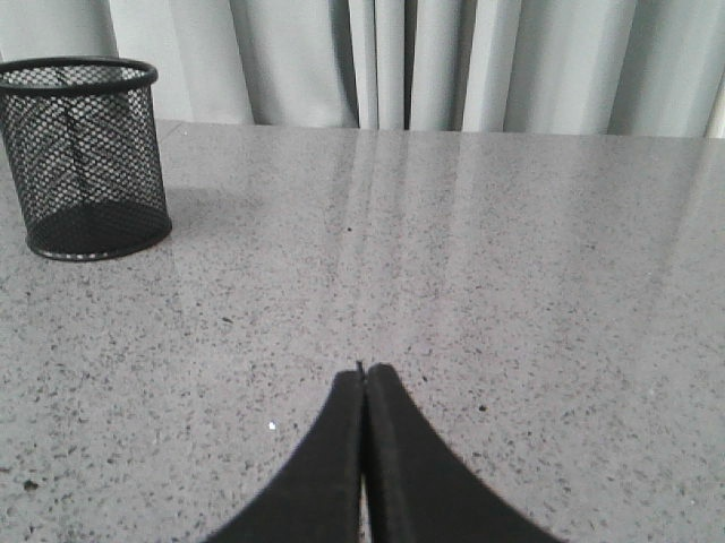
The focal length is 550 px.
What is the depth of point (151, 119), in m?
0.312
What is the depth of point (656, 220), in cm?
39.5
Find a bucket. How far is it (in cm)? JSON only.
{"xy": [84, 157], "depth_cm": 29.1}
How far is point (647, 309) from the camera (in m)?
0.290
